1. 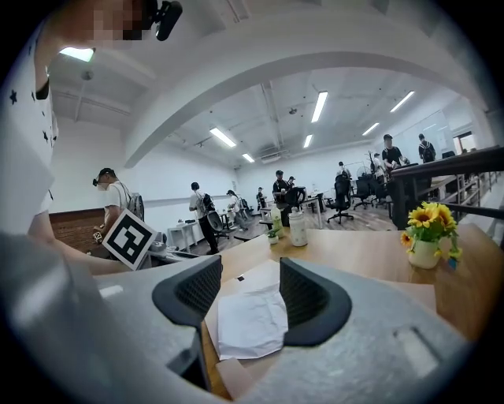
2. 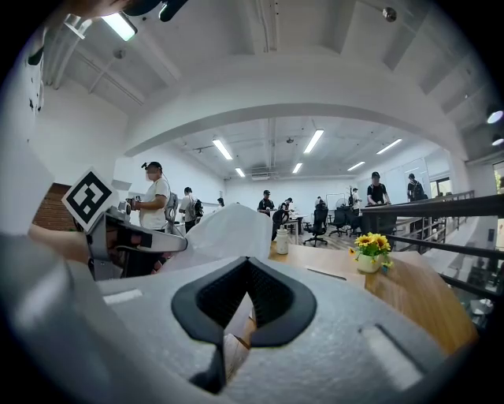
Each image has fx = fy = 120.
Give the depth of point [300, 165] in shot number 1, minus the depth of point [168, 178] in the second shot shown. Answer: 7.4 feet.
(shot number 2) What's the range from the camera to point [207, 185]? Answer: 16.2 feet.
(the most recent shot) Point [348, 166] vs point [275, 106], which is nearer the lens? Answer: Point [275, 106].
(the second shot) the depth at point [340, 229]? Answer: 12.5 feet.
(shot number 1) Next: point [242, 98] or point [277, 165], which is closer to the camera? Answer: Point [242, 98].
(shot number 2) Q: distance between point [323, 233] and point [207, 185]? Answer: 15.1 feet.
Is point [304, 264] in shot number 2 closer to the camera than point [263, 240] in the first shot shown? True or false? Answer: True.
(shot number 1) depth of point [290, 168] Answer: 17.7 feet.
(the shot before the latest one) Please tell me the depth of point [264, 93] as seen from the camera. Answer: 7.5 feet.
